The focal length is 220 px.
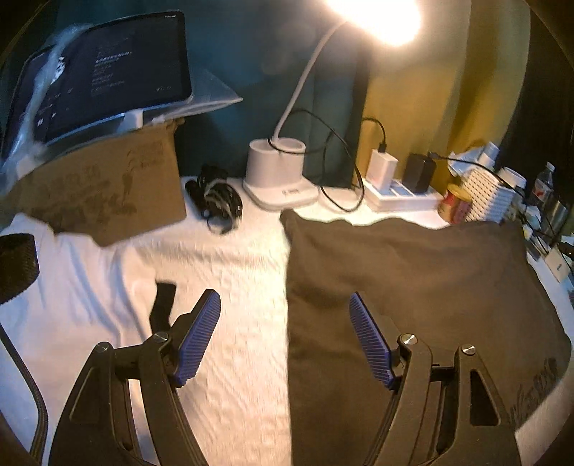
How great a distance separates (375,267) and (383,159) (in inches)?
7.45

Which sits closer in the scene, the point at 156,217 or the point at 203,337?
the point at 203,337

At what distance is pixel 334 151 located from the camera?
344 mm

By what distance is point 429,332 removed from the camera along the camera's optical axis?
0.16m

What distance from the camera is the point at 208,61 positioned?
0.21 meters

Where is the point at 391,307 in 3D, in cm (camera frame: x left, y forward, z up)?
(-9.8, 18.1, -6.5)

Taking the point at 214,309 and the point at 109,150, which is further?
the point at 109,150

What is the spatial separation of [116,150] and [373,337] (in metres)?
0.24

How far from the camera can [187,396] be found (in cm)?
11.7

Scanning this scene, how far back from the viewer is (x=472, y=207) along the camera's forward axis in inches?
12.04

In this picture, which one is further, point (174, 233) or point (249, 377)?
point (174, 233)

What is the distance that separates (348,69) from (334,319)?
1.057ft

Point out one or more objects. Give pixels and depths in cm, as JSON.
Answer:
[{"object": "cardboard box", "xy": [107, 194], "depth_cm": 17.0}, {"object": "power strip", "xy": [402, 197], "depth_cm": 32.4}, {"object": "lit desk lamp", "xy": [280, 176], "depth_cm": 31.6}]

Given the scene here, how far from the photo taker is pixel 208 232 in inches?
9.79

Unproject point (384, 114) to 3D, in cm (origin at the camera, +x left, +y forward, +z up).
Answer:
(-15.6, 28.4, 19.3)

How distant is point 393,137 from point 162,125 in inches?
13.17

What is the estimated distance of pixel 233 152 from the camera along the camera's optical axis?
32.2 cm

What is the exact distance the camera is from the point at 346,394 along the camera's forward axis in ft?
0.42
